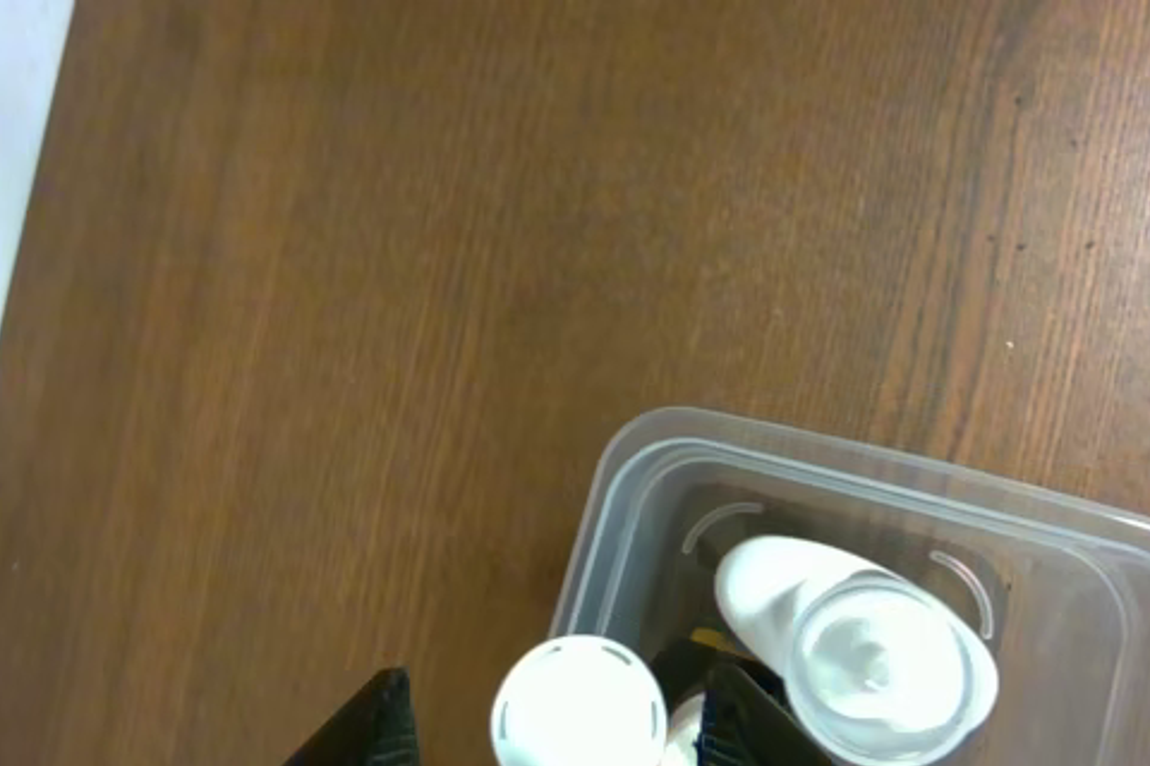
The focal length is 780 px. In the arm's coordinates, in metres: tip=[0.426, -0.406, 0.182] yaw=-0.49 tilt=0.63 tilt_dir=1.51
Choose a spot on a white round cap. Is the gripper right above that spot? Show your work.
White round cap: at (576, 721)
Spot straight below the gripper: (714, 588)
Offset right in the picture ≈ -0.013 m
Offset up in the picture ≈ -0.015 m
Picture right, in the arm's axes = (cos(yaw), sin(yaw)) = (cos(-0.49), sin(-0.49)) = (0.882, -0.471)
Picture up, in the arm's axes = (-sin(yaw), cos(yaw)) = (0.471, 0.882)
Move = offset right * picture right + offset up * picture up = -0.013 * (0.882, -0.471) + (-0.015) * (0.471, 0.882) = (-0.019, -0.007) m
Goal = tip + move = (0.426, -0.406) + (-0.019, -0.007) = (0.407, -0.413) m
Distance to move = sqrt((-0.019)^2 + (-0.007)^2) = 0.02025 m
Lined up (within 0.02 m)? 0.02025 >= 0.02, so no
